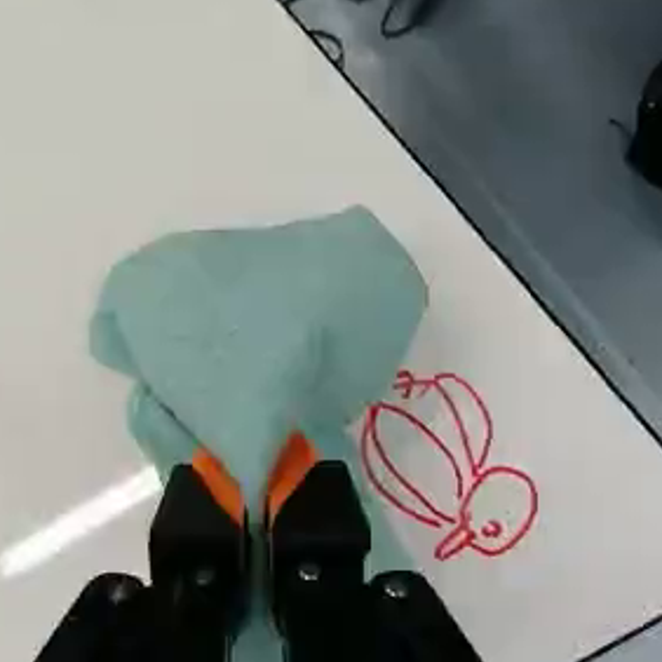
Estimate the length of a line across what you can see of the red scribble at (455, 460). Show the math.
Actual size ≈ 6.2 cm
Endpoints: (401, 511), (494, 425)
Apparent size = √((494 − 401)² + (511 − 425)²) = 127 px
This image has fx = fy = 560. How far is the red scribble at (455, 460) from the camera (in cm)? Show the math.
Distance = focal length × actual size ÷ apparent size = 560 × 6.2 ÷ 127 = 27.3 cm
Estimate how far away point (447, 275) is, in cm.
29.7
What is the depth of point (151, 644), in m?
0.122
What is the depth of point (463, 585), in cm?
26.2
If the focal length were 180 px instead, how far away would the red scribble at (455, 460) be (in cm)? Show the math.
Distance = focal length × actual size ÷ apparent size = 180 × 6.2 ÷ 127 = 8.8 cm
